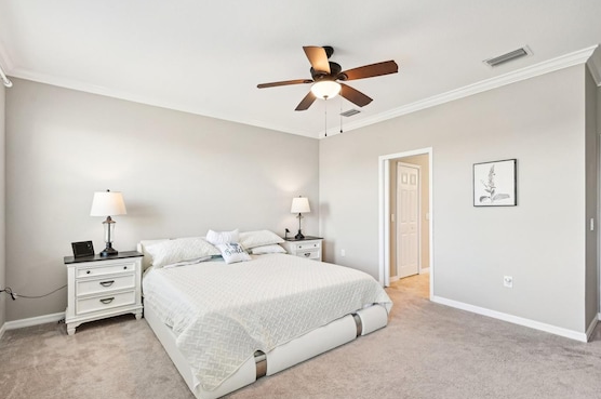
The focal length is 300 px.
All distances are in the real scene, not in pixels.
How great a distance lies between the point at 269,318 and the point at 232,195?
8.51 feet

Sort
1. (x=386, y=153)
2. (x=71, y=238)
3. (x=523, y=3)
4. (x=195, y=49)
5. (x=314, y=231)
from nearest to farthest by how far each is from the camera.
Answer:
(x=523, y=3), (x=195, y=49), (x=71, y=238), (x=386, y=153), (x=314, y=231)

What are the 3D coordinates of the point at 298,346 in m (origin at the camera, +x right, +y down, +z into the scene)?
(-0.02, 1.16, 2.29)

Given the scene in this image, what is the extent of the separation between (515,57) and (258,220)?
11.9 feet

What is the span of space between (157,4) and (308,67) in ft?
4.56

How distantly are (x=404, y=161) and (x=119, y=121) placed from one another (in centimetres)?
435

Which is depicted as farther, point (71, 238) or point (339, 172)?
point (339, 172)

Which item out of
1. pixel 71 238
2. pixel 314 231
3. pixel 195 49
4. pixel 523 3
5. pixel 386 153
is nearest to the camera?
pixel 523 3

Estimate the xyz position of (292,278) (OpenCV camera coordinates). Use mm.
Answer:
(-81, 758, 2818)

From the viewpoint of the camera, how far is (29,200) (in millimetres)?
3015

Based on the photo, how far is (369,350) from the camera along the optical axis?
2.54 meters

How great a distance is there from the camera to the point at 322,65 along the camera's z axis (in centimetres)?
235

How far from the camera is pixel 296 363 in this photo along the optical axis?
2.29 metres

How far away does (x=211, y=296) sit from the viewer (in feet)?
7.36

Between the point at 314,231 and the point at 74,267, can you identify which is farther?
the point at 314,231

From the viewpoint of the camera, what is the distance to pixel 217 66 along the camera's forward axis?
2963 millimetres

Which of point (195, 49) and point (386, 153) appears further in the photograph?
point (386, 153)

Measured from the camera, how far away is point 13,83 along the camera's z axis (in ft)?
9.75

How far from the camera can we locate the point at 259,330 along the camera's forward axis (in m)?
2.12

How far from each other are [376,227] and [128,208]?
3464 mm

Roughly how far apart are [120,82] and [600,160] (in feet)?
17.2

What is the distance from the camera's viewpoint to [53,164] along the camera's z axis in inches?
124

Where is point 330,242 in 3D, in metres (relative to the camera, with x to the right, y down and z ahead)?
(0.53, 0.79, 5.36)
